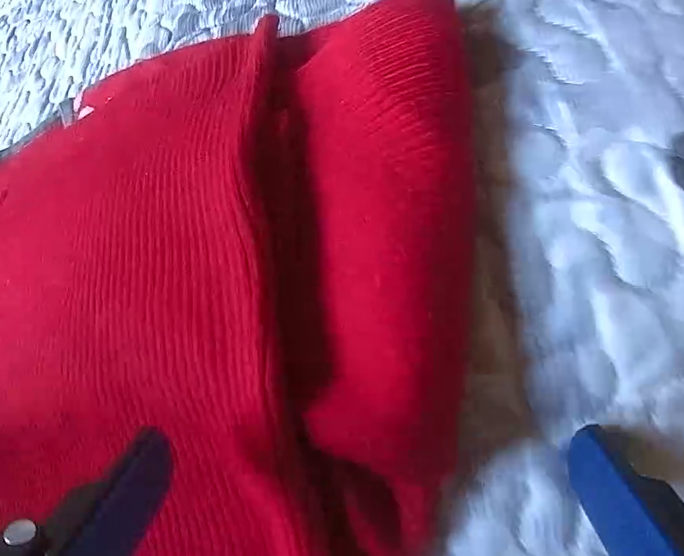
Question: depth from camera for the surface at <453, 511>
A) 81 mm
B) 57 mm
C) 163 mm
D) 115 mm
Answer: D)

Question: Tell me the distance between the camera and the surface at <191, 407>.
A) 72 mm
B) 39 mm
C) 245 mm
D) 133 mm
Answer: D)

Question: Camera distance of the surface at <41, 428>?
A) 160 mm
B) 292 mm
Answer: A)

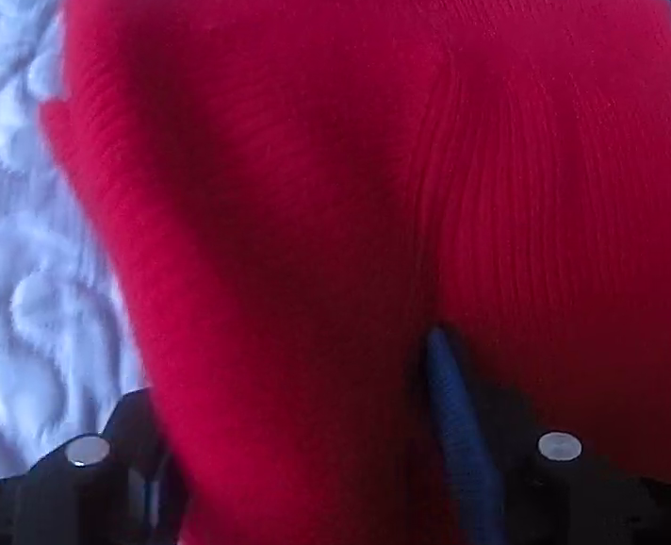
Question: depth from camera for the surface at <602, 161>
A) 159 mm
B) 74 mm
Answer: A)

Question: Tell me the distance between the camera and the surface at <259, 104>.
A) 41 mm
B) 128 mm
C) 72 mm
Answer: B)

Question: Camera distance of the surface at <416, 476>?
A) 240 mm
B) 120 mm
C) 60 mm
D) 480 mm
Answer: B)

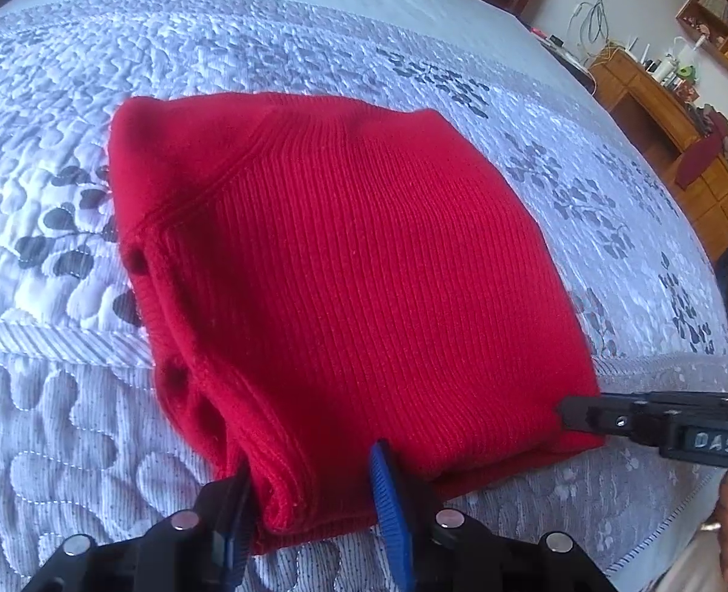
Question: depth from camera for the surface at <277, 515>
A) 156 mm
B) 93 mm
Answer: B)

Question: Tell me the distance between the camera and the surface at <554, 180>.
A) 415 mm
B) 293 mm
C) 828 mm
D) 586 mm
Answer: A)

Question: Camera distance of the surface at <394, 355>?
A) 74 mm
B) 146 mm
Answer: B)

